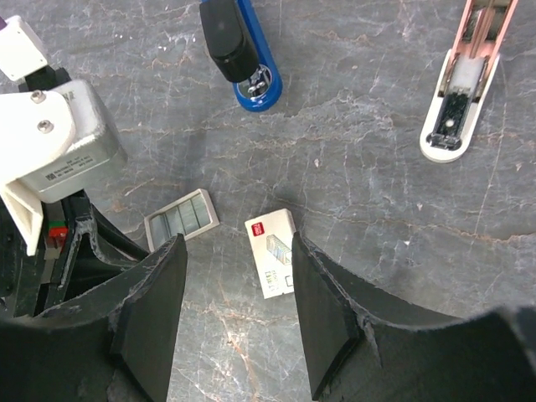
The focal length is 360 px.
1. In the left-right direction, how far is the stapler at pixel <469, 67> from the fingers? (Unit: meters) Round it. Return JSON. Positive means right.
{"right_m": 0.13}
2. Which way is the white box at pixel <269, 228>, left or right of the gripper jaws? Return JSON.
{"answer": "right"}
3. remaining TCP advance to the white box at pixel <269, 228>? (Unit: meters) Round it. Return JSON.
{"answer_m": 0.06}
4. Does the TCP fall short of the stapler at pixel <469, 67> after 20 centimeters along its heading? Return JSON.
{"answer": false}
